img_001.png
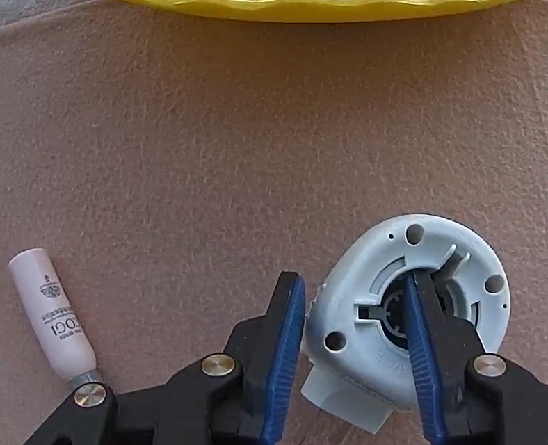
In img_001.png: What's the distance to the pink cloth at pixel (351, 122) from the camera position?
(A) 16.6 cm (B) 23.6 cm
A
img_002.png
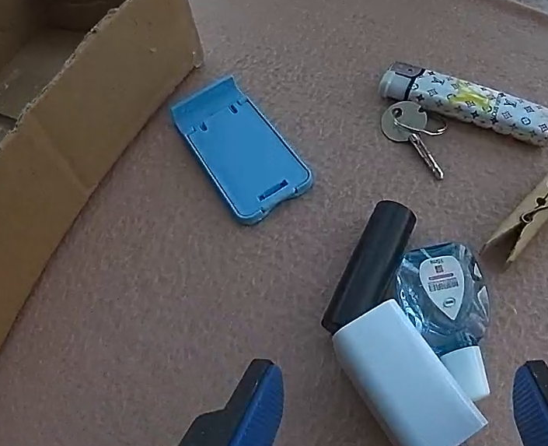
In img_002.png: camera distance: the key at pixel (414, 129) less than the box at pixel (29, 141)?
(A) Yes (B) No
B
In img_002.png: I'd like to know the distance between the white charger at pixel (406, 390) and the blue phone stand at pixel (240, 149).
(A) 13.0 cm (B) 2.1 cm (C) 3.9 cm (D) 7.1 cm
A
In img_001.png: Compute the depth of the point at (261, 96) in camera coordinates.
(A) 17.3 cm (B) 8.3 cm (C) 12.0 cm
A
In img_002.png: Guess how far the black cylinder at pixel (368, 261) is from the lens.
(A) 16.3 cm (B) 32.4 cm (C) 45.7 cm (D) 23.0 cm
A
